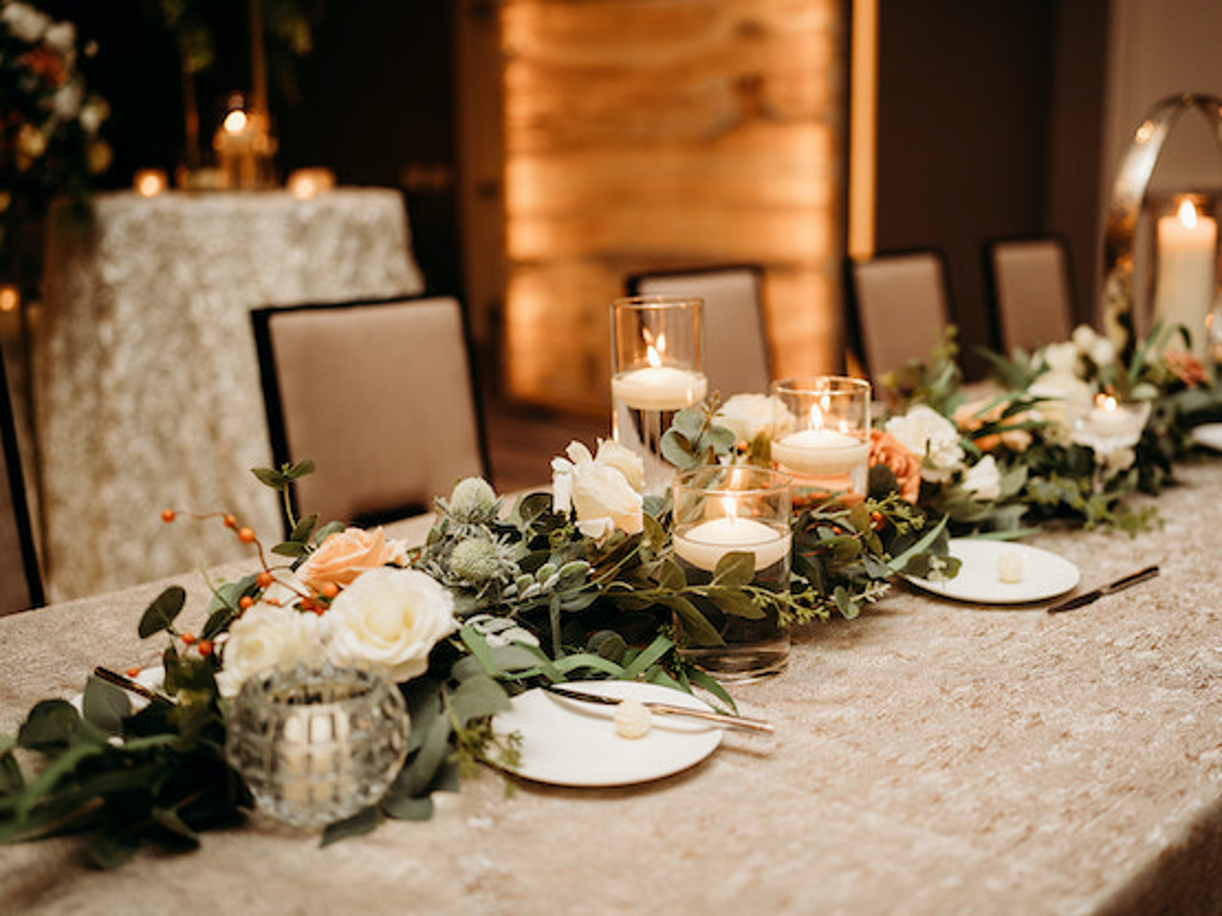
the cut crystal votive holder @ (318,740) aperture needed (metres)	0.1
